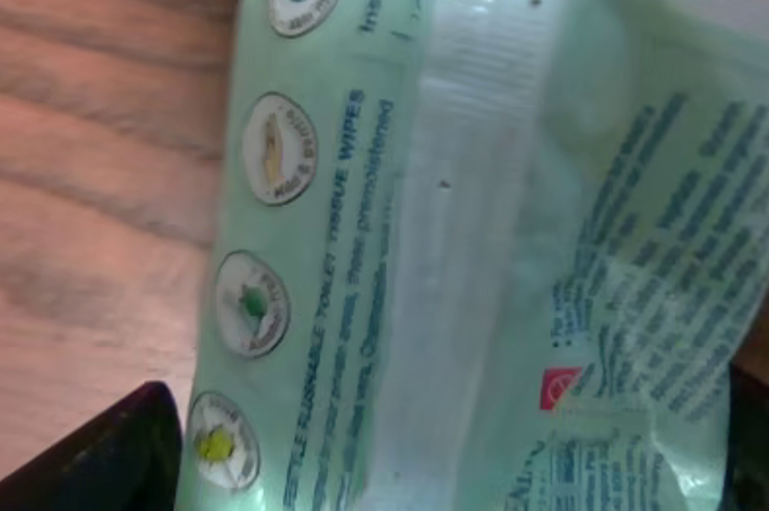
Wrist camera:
Q1. Give the distance from the end effector fingertips to the packet seen at (566, 45). Answer in millimetres. Roughly is fine.
A1. The gap from the gripper tips to the packet seen at (566, 45) is around 62 mm.

